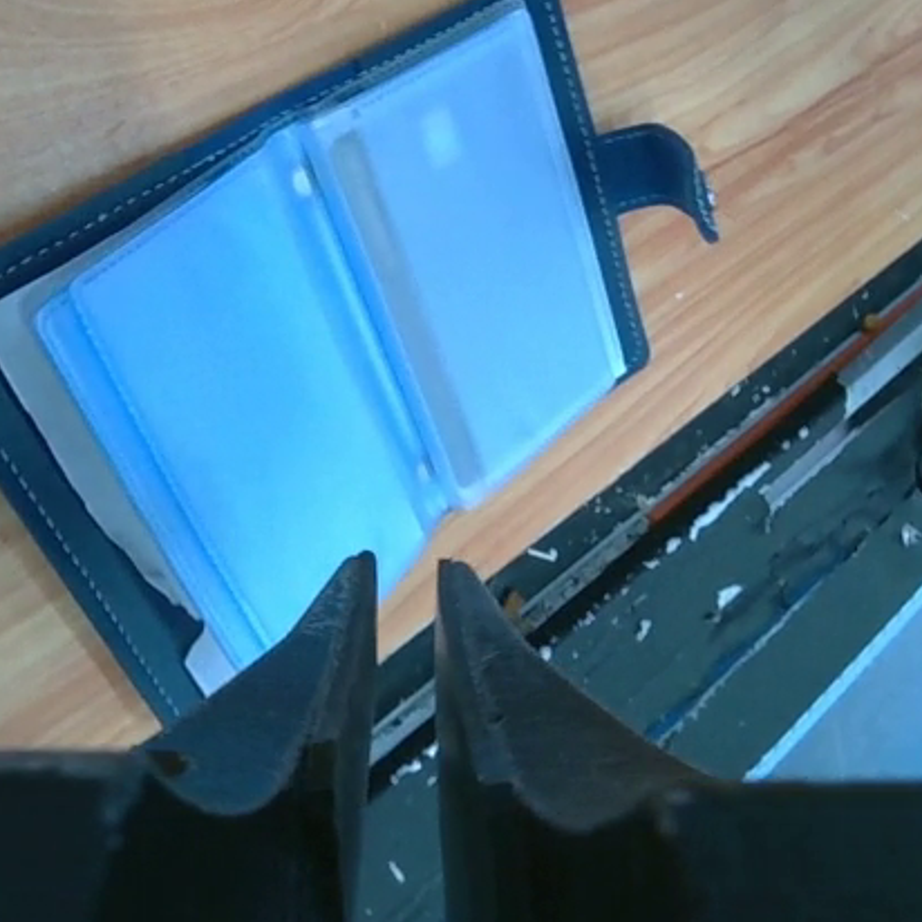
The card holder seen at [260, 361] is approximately 3.8 inches in width.
